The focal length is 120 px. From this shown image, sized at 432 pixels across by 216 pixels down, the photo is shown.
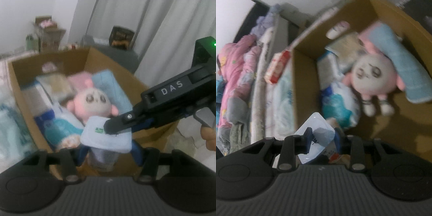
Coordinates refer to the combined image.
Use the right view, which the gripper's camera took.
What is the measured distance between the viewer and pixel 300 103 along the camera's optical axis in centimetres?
28.6

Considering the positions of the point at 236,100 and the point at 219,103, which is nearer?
the point at 236,100

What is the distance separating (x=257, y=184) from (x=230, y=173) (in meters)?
0.02

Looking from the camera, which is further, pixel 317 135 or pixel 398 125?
pixel 398 125

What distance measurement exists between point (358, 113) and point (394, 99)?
85 mm

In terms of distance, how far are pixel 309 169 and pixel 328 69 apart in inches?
13.47

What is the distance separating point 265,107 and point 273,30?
0.97 metres

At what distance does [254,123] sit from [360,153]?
0.64m

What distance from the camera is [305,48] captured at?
0.37 meters

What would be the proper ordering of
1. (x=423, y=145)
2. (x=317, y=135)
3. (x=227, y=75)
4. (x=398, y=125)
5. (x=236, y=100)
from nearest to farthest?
(x=317, y=135), (x=423, y=145), (x=398, y=125), (x=236, y=100), (x=227, y=75)

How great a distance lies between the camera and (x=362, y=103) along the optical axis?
27.8 centimetres

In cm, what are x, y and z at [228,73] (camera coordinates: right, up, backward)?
(-128.7, 44.4, -127.0)

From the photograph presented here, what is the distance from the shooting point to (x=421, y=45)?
0.14 metres

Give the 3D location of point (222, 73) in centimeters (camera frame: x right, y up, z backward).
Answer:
(-148.4, 48.8, -130.9)

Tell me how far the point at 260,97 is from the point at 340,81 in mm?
548

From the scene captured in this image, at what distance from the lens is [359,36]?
0.30m

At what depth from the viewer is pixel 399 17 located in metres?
0.16

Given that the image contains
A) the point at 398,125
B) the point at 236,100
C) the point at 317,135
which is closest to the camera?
the point at 317,135

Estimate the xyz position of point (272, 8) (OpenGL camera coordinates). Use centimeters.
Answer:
(-73.8, 139.9, -123.1)

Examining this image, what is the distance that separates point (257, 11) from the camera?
123.4 cm

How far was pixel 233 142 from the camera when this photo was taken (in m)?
0.75

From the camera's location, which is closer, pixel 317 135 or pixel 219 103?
pixel 317 135

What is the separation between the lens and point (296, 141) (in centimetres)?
9.7
